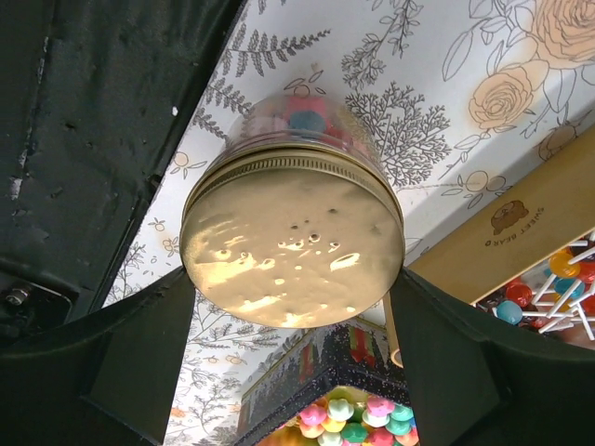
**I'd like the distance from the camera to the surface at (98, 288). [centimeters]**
about 26.8 centimeters

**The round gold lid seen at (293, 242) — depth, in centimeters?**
about 12.7 centimeters

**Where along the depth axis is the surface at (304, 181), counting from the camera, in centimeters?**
about 11.6 centimeters

